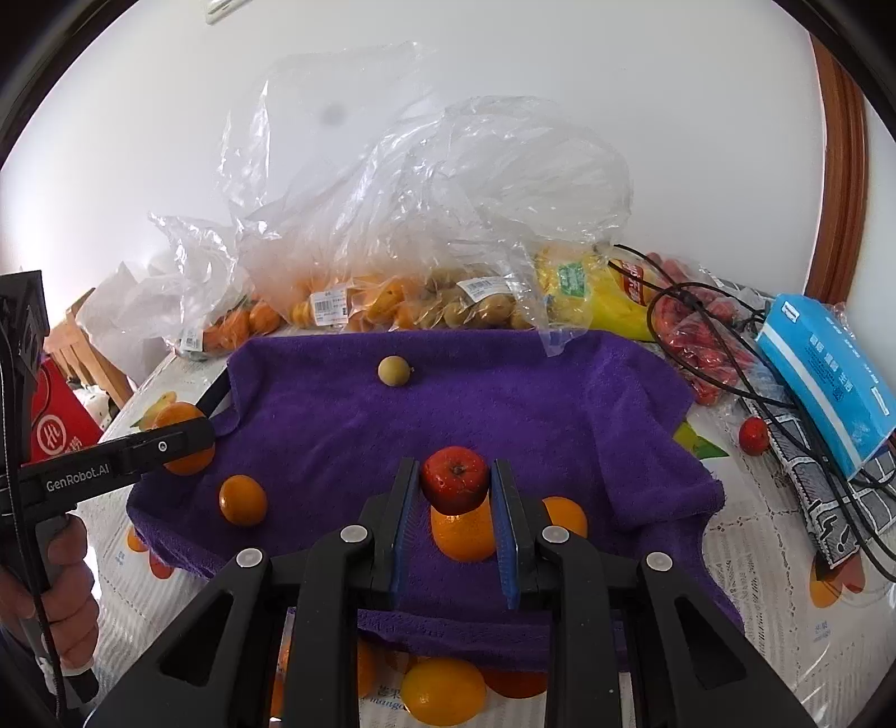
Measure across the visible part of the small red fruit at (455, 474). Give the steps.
True size ≈ 2.4 cm
Edge pixels: (455, 446), (455, 515)
Size in pixels = 515 - 446 = 69 px
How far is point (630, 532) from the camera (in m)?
0.14
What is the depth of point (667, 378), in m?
0.21
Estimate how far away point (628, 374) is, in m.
0.20
